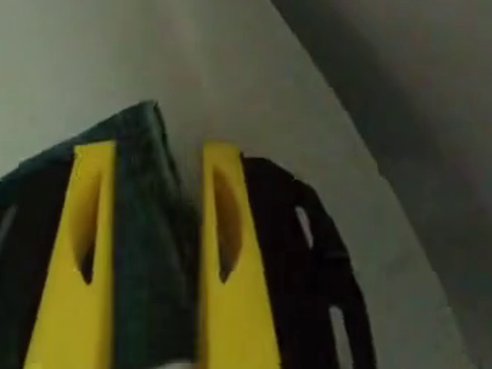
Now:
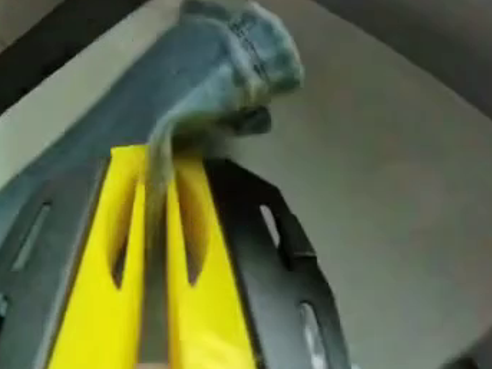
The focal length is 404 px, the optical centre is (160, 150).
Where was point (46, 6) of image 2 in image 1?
out of view
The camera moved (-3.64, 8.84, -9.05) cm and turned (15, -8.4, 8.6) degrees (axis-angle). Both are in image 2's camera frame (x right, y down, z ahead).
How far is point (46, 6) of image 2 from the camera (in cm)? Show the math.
Same point in image 1: out of view, so can't triangulate
Depth ≈ 119.8 cm
